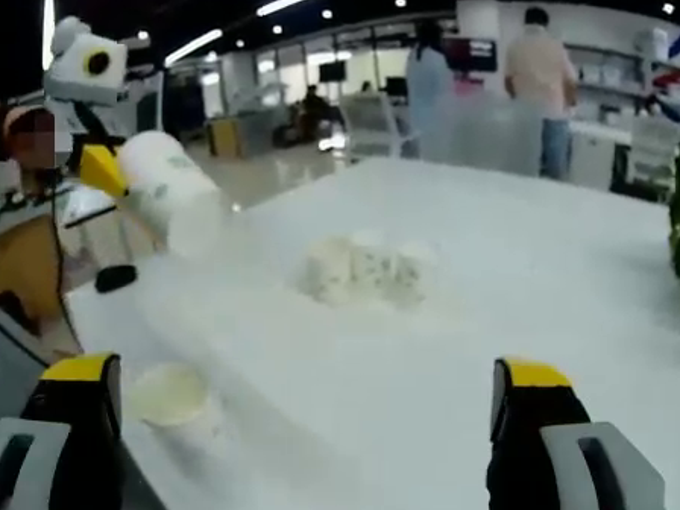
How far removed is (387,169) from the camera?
43.78 inches

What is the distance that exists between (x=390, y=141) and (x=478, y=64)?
1.432 meters

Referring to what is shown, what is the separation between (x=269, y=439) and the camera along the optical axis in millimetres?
281

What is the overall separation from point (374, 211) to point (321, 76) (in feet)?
14.973

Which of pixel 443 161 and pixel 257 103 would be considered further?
pixel 257 103

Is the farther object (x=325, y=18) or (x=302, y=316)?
(x=325, y=18)

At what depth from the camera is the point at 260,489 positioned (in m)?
0.230

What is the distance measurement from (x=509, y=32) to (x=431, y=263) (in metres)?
5.230

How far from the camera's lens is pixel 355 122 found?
2199 millimetres

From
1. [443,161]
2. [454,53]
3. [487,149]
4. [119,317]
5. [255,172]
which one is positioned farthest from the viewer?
[255,172]

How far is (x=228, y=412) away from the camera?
308mm

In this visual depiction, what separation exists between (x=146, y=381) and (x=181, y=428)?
0.197ft

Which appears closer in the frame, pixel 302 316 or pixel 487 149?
pixel 302 316

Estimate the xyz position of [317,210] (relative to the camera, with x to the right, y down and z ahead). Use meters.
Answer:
(-0.055, -0.113, 0.811)

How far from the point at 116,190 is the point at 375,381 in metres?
0.316

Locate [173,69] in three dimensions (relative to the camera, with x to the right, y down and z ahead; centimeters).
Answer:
(-310.8, -350.3, 478.3)

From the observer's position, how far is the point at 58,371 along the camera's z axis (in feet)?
0.228

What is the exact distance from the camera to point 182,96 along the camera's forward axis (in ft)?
16.647

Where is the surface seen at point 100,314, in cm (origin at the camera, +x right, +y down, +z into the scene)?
(-41.3, 11.9, 44.8)

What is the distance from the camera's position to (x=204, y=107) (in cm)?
523.4

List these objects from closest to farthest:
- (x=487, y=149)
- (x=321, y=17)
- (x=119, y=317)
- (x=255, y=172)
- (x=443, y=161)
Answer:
(x=119, y=317) < (x=487, y=149) < (x=443, y=161) < (x=255, y=172) < (x=321, y=17)

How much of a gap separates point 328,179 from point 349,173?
0.284ft

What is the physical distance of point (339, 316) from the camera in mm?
452
